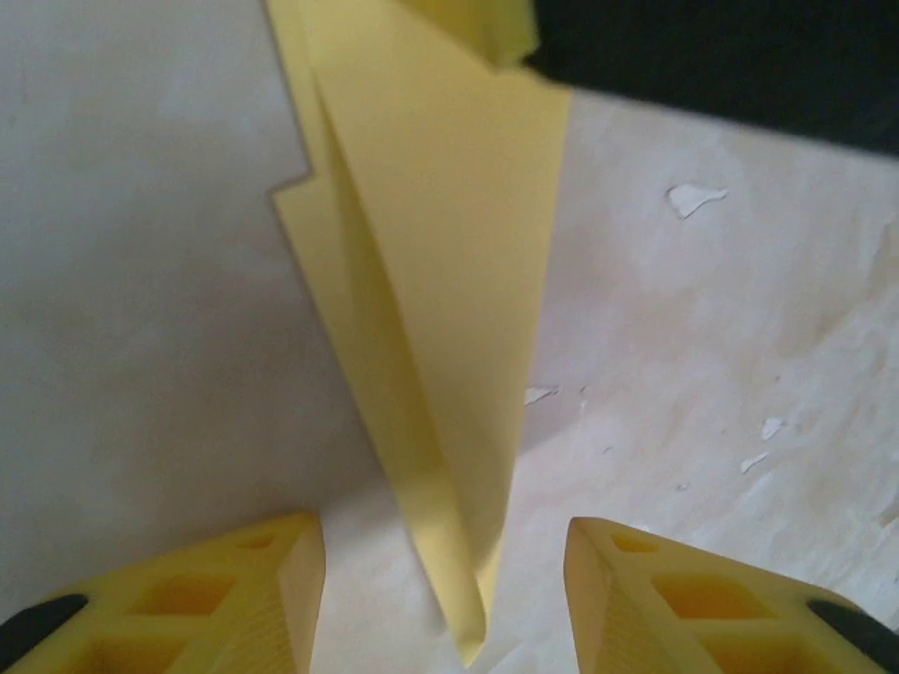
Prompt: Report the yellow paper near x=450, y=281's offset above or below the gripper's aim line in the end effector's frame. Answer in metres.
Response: It's 0.040 metres up.

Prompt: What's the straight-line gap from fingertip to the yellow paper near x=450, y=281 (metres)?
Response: The gap is 0.044 metres.

